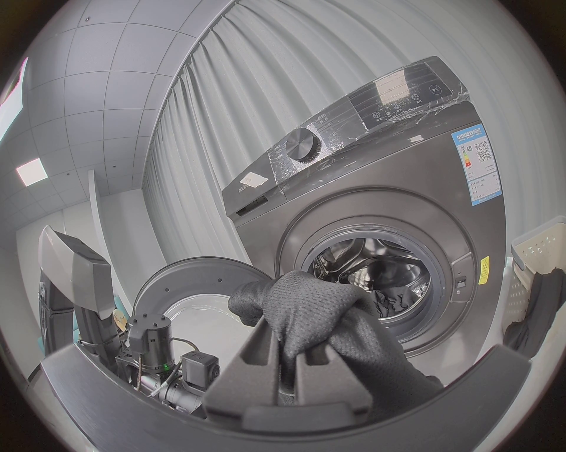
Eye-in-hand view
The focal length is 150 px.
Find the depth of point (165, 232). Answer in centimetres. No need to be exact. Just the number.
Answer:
252
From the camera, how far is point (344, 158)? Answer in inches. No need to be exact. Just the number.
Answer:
9
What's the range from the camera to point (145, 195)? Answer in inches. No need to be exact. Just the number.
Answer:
125
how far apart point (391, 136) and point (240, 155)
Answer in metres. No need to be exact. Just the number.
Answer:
1.05
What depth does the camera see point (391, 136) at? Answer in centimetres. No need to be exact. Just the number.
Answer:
18
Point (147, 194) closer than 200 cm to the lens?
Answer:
no
